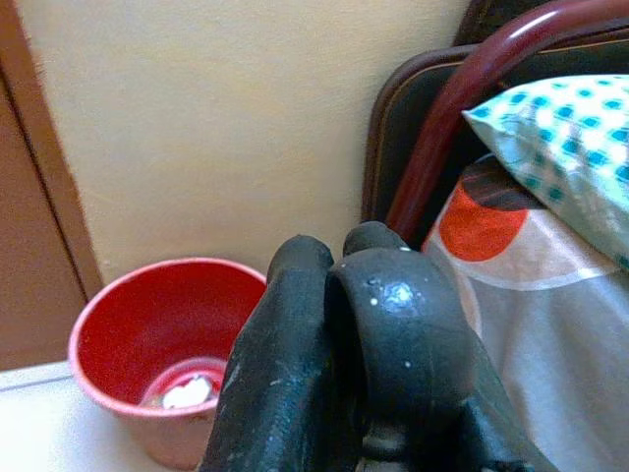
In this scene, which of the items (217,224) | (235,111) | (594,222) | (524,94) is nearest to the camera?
(594,222)

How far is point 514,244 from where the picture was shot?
0.419 meters

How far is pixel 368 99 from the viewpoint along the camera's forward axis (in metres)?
0.544

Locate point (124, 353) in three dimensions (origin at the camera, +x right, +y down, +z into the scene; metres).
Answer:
(-0.303, 0.197, 0.623)

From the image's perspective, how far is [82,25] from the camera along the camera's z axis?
41.0 centimetres

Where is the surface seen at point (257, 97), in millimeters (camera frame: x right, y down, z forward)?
(-74, -169, 506)

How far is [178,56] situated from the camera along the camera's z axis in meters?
0.451

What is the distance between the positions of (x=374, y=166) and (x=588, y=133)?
26.6 cm

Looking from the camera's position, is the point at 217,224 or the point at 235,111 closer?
the point at 235,111

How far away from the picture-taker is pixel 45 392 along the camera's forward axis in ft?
2.310

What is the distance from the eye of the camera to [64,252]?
1.923ft

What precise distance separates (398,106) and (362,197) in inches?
6.46

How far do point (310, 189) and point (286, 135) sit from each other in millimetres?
103

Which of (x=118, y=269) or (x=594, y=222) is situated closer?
(x=594, y=222)

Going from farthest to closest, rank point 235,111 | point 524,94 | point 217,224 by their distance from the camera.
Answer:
point 217,224
point 235,111
point 524,94

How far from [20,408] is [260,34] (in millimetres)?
736

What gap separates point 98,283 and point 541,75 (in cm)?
69.6

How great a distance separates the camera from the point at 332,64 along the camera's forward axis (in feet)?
1.647

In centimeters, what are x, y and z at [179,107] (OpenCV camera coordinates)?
(-16.8, -15.1, 48.9)

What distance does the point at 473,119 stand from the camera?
442 mm

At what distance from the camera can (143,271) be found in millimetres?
604

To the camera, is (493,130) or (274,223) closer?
(493,130)

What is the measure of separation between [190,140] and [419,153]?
0.979 feet
